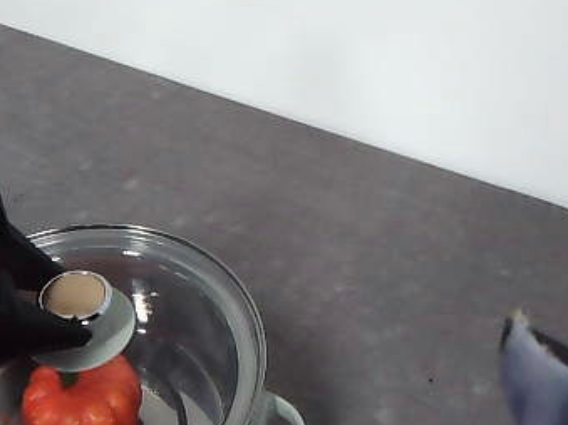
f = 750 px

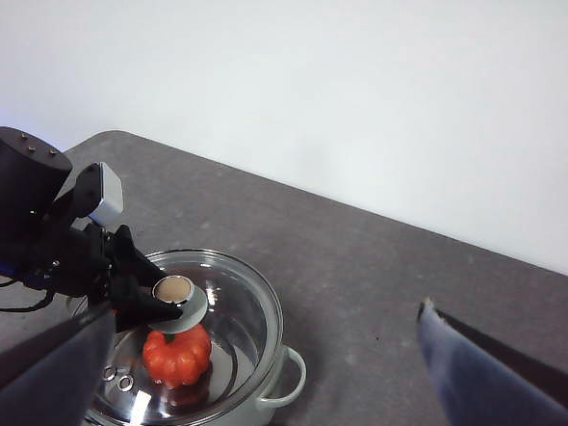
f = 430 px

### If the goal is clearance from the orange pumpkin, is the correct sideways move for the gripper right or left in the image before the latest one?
right

